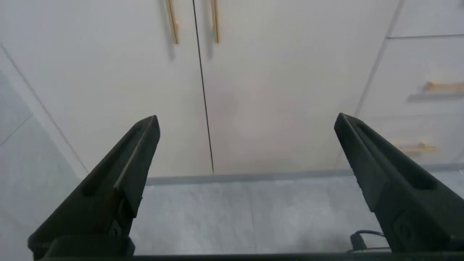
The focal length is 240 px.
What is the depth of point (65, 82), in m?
0.515
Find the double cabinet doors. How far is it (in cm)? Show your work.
Location: (196, 80)
Edge pixels: (32, 88), (363, 88)
Span in the image = 363 - 32 = 331 px
Actual span ≈ 78.0 cm
Distance from the camera = focal length × actual span / span in the image = 240 × 78.0 / 331 = 56.6 cm
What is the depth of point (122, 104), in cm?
56.8
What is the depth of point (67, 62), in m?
0.485
